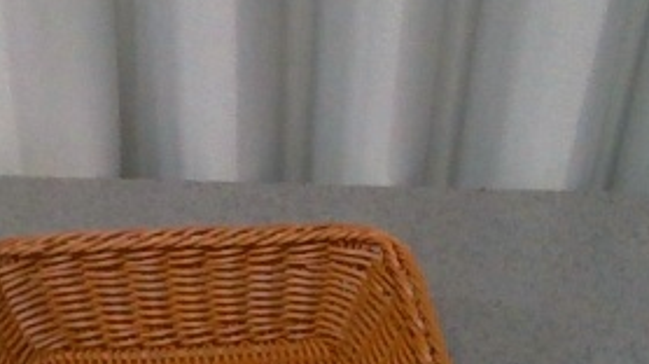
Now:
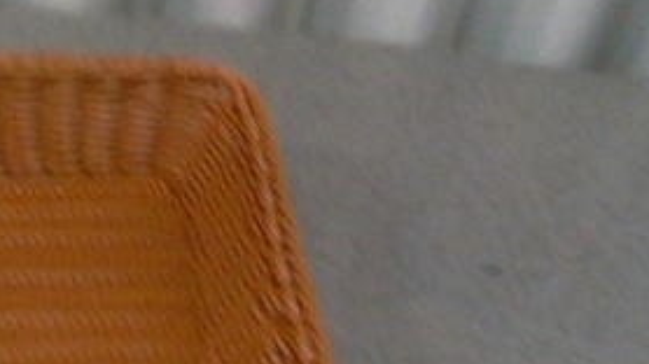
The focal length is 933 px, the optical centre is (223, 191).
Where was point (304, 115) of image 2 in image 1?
[459, 268]
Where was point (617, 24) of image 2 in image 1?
out of view
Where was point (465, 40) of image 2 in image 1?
[619, 181]
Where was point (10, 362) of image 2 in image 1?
out of view
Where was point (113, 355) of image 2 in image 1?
out of view
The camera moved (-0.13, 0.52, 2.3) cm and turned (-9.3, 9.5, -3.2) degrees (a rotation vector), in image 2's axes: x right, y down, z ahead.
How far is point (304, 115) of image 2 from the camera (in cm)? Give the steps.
In image 1: (459, 268)
Lens distortion: small
Corrected for the turn = (459, 268) rotated by (9.3, -9.5, 3.2) degrees = (299, 124)
Disparity in y = 124 - 115 = 9 px, too small to triangulate
Estimated depth ≈ 59.3 cm
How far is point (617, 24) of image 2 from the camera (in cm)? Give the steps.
In image 1: out of view, so can't triangulate
Estimated depth ≈ 72.3 cm
